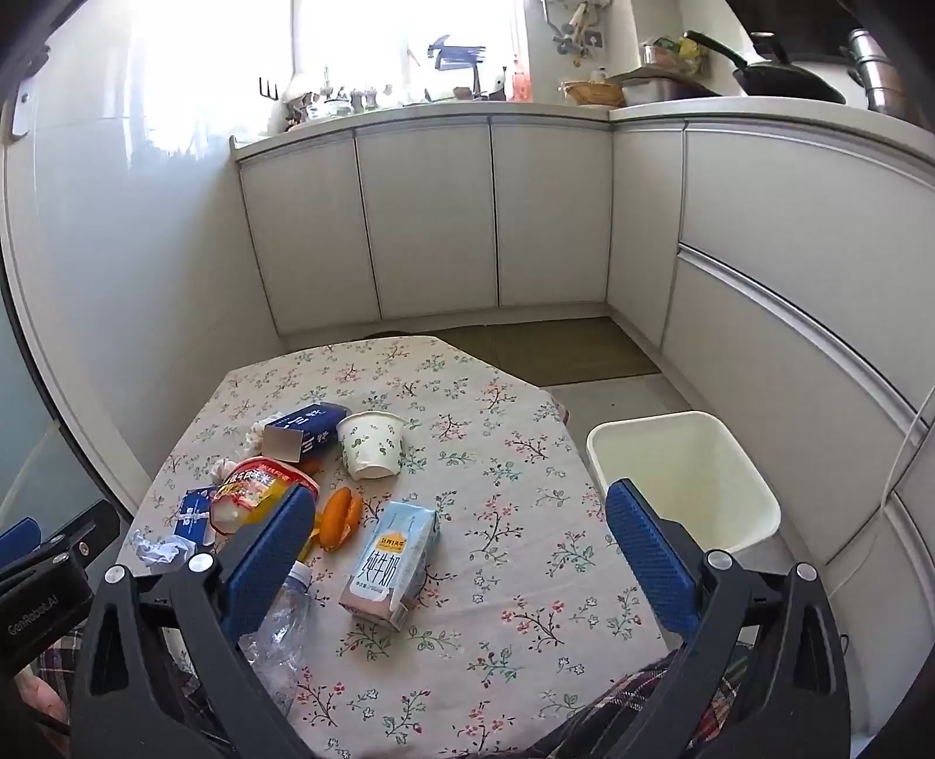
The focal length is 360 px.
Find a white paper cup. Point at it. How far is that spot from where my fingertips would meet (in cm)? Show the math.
Where the fingertips would meet: pixel (464, 486), depth ≈ 12.9 cm
White paper cup: pixel (371, 436), depth ≈ 40.7 cm
Ahead = object depth − fingertip depth = 40.7 − 12.9 = 27.8 cm
Right of the fingertips ≈ -10.5 cm
Down from the fingertips ≈ 2.1 cm
Distance = √(ahead² + right² + down²) = √(27.8² + (-10.5)² + 2.1²) = 29.8 cm
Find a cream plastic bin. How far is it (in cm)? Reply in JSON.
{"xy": [686, 462], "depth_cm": 46.2}
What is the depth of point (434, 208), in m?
0.991
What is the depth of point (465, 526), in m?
0.343
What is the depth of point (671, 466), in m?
0.469
